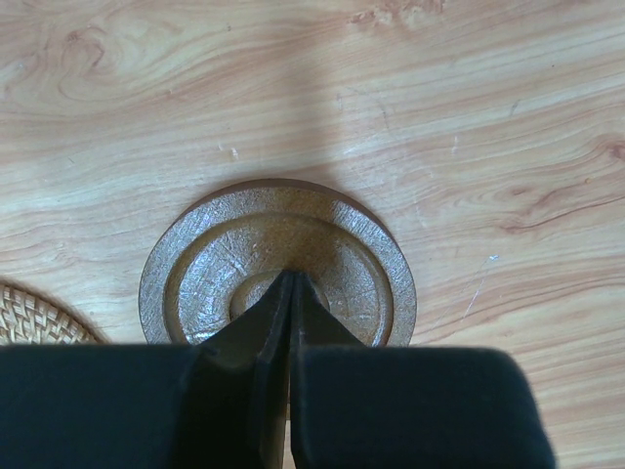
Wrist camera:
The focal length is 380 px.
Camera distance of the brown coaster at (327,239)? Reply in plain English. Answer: 140 mm, roughly.
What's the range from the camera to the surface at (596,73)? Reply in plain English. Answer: Close to 127 mm.
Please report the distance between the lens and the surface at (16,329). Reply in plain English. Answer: I'd say 157 mm.
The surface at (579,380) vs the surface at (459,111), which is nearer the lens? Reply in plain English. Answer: The surface at (459,111) is nearer the lens.
